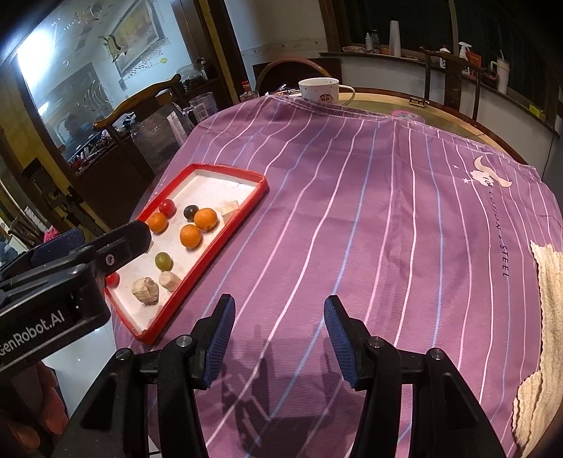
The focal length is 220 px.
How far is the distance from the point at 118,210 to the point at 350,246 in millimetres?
1325

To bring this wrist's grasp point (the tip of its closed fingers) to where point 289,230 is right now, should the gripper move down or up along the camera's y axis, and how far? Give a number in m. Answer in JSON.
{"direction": "up", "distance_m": 0.053}

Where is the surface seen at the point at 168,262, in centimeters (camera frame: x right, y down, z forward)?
(-15.6, 2.8, 28.0)

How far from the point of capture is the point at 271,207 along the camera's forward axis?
0.317 metres

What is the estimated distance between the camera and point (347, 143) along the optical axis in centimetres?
38.5

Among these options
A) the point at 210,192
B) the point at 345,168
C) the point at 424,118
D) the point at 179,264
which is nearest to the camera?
the point at 179,264

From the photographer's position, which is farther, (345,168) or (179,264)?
(345,168)

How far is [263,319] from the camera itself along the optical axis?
8.79 inches

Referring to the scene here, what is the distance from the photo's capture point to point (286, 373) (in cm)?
18.4

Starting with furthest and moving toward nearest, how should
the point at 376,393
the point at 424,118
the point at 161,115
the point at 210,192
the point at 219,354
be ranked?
the point at 161,115 → the point at 424,118 → the point at 210,192 → the point at 219,354 → the point at 376,393

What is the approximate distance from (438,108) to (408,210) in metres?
0.726

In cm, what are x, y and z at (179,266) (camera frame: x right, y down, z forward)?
(-14.1, 3.4, 28.9)

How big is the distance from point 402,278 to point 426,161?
26.8 cm

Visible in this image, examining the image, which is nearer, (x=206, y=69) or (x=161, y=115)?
(x=161, y=115)

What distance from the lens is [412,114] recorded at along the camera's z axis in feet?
1.456

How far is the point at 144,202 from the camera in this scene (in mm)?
486

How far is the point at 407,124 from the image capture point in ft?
1.299

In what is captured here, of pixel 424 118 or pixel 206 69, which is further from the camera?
pixel 206 69

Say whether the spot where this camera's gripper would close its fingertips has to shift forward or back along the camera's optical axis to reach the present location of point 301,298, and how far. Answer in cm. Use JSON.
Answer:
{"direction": "forward", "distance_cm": 10.0}

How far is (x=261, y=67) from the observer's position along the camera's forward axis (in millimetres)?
1451

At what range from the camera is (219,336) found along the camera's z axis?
0.083 metres

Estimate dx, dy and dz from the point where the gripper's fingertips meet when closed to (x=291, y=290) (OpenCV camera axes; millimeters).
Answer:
(14, 16, 108)

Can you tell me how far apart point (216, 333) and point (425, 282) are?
0.230m

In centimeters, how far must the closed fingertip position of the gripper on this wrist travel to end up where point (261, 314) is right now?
10.8

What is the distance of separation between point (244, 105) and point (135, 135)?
0.468m

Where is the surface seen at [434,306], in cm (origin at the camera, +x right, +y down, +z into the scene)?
(17.2, 7.0, 18.4)

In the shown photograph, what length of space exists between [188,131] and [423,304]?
0.668 m
